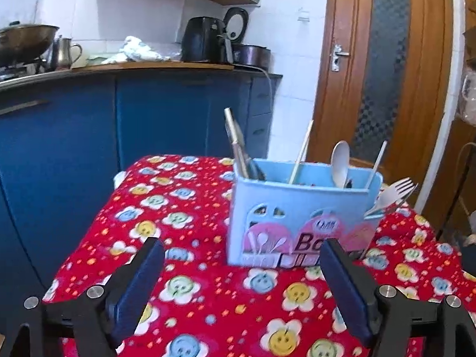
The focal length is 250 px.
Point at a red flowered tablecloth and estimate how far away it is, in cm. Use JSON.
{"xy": [234, 309], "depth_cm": 21.1}
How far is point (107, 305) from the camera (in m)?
0.063
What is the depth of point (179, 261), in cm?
26.6
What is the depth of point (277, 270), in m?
0.270
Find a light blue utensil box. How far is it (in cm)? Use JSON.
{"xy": [302, 217], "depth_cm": 24.8}
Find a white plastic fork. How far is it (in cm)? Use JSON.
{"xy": [396, 191], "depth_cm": 26.5}
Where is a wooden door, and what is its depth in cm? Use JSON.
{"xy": [382, 81], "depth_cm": 129.0}
